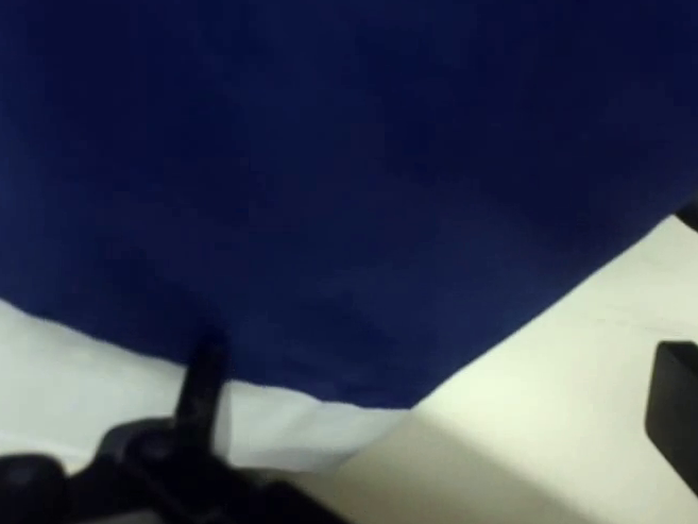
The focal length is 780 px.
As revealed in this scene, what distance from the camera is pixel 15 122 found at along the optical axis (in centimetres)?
13.6

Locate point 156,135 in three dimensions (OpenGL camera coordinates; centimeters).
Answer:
(-3.5, 2.3, -14.0)

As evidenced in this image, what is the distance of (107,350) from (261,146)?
0.209ft

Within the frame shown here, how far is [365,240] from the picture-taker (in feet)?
0.510

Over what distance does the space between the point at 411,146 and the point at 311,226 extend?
0.025 metres

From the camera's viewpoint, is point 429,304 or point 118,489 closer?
point 118,489

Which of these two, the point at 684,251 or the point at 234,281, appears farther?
the point at 684,251

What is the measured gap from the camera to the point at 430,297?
0.543ft

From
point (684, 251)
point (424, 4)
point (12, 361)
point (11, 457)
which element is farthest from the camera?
point (684, 251)

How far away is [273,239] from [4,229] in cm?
5.3

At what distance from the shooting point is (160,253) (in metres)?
0.152

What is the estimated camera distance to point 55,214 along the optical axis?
0.146 metres

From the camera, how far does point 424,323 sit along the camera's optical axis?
17.0 centimetres

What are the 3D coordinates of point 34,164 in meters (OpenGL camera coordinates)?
(-0.058, 0.018, -0.140)

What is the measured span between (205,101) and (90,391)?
77 mm

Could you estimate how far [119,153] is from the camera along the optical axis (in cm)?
14.1

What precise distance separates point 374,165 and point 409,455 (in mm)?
135

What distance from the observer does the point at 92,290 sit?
15.8cm

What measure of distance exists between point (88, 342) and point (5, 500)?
0.076 meters

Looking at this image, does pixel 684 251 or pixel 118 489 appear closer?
pixel 118 489

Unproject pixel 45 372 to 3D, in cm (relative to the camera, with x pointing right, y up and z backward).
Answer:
(-6.9, -2.5, -17.2)

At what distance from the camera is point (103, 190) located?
144 millimetres

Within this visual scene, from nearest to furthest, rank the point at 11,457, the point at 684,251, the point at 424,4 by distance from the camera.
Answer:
the point at 11,457 < the point at 424,4 < the point at 684,251
